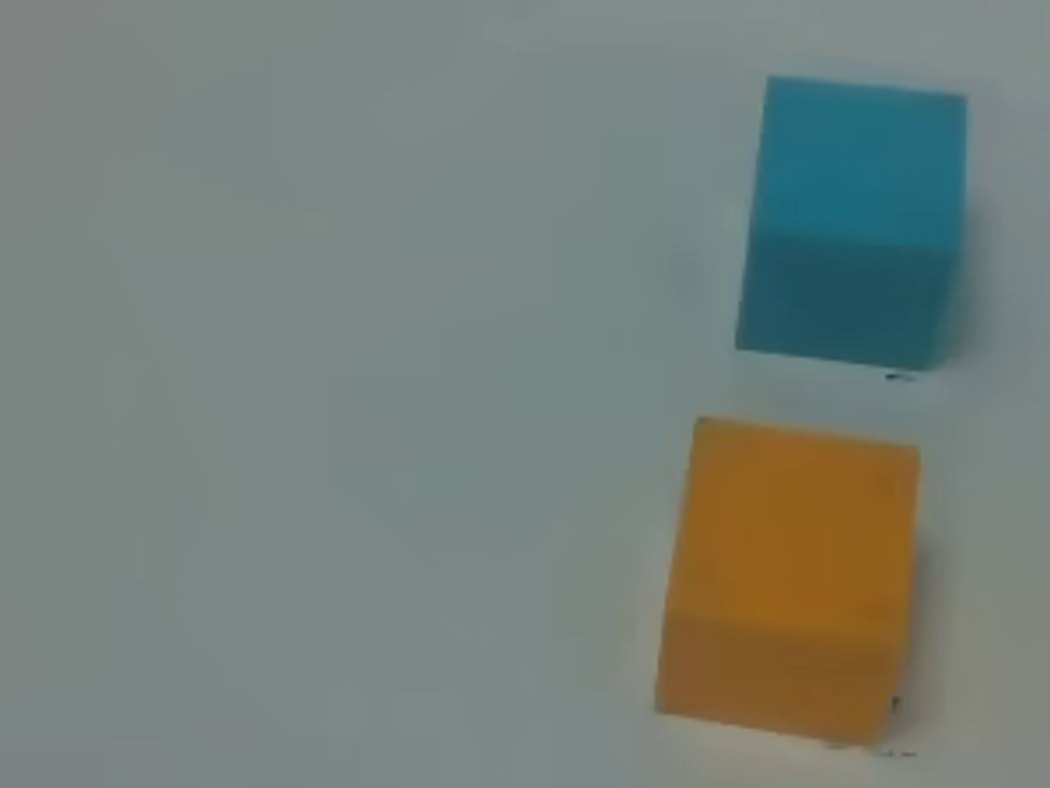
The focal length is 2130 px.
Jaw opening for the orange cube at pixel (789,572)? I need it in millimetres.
39
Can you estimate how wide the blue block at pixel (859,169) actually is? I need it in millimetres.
38
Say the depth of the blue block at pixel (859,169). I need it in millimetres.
399
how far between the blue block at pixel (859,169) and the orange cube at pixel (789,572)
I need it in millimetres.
89
